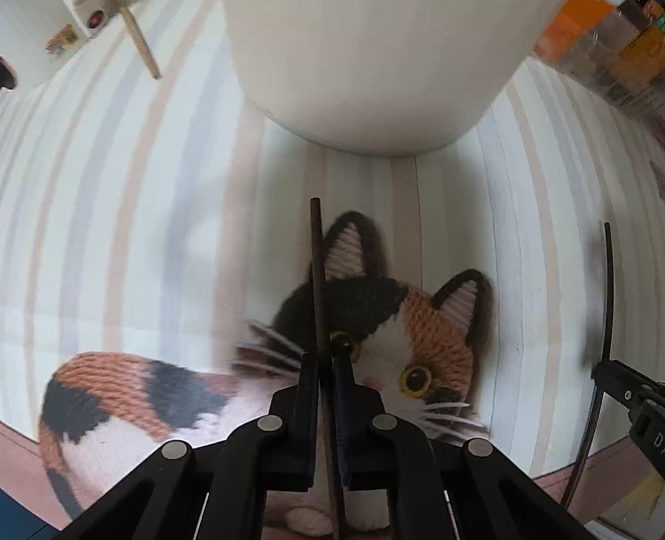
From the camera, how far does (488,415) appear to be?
13.7cm

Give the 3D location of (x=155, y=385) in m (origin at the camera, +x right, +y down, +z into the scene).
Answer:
(-0.088, 0.056, 0.126)

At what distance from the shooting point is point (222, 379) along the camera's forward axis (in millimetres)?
130

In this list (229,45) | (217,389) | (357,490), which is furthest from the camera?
(229,45)

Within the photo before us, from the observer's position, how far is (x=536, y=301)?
15.1 cm

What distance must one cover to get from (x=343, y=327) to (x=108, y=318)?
12.3cm

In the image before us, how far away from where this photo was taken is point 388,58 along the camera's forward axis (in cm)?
8.7

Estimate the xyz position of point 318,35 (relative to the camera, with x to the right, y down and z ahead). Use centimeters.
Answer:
(-0.4, -8.0, 8.2)

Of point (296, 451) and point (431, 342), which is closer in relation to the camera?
point (296, 451)

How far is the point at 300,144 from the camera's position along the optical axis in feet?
0.51

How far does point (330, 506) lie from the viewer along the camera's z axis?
12.0 cm

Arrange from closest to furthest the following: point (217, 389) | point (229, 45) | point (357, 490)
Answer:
point (357, 490) → point (217, 389) → point (229, 45)

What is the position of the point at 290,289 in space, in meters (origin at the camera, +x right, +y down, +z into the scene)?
(-0.019, 0.009, 0.140)

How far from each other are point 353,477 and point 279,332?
0.270 feet

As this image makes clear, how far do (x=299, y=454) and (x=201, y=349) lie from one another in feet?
0.28

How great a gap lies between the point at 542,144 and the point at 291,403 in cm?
22.9

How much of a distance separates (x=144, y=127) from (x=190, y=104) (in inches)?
1.28

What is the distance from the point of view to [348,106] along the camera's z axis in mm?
118

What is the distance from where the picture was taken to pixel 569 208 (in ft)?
0.54

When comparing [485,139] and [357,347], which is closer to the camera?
[357,347]

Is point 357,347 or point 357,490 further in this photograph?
point 357,347

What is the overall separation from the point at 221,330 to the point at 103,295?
73 millimetres

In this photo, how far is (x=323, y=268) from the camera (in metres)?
0.14
